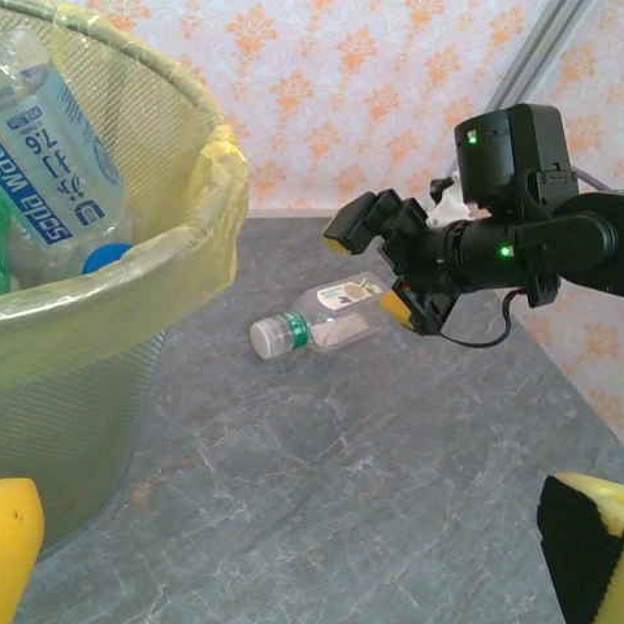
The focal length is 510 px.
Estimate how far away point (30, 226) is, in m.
0.288
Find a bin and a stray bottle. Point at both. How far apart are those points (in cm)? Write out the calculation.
Bin: at (21, 384), depth ≈ 18.5 cm
Stray bottle: at (333, 315), depth ≈ 53.7 cm
Gap in the image plane ≈ 15.2 cm
Depth gap = 53.7 - 18.5 = 35.2 cm
Straight-line distance = √(gap in the image plane² + depth gap²) = √(15.2² + 35.2²) = 38.3 cm
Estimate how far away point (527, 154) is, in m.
0.346
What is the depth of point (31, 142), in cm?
25.3
